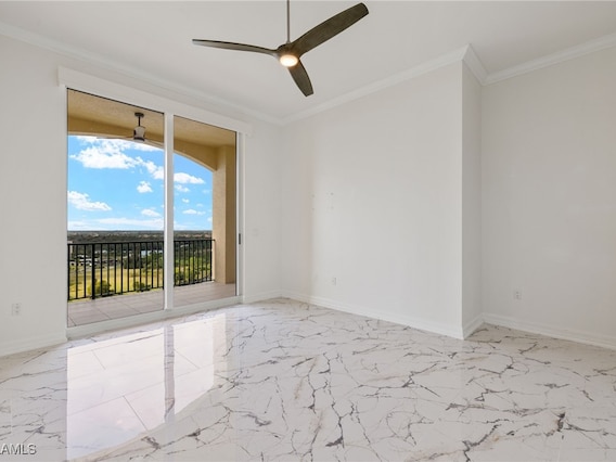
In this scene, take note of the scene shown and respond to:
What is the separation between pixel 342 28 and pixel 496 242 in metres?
2.96

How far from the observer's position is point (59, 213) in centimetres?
311

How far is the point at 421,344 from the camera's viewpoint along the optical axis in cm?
304

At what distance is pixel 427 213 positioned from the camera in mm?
3446

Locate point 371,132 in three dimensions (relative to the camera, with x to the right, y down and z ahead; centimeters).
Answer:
(83, -127, 396)

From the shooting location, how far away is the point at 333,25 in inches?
82.4

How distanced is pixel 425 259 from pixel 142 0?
11.8 feet

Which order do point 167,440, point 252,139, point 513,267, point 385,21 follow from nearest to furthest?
1. point 167,440
2. point 385,21
3. point 513,267
4. point 252,139

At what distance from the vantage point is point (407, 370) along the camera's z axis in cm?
250

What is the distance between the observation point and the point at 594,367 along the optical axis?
8.36 feet

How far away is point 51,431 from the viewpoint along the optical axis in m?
1.75

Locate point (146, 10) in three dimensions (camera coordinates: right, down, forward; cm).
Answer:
(-137, -188, 259)

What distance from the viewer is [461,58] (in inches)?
123

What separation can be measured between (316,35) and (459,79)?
186 cm

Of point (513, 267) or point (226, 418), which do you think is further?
point (513, 267)

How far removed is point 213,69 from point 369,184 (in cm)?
234

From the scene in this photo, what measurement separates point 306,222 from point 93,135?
9.71 ft

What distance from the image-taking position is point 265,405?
2010 mm

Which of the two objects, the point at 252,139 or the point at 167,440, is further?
the point at 252,139

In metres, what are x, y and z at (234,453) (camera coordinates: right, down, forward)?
(-0.38, 1.15, 1.58)

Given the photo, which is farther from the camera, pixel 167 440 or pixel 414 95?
pixel 414 95

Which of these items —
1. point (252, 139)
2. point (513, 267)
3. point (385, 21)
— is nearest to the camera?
point (385, 21)

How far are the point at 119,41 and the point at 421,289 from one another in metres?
4.10
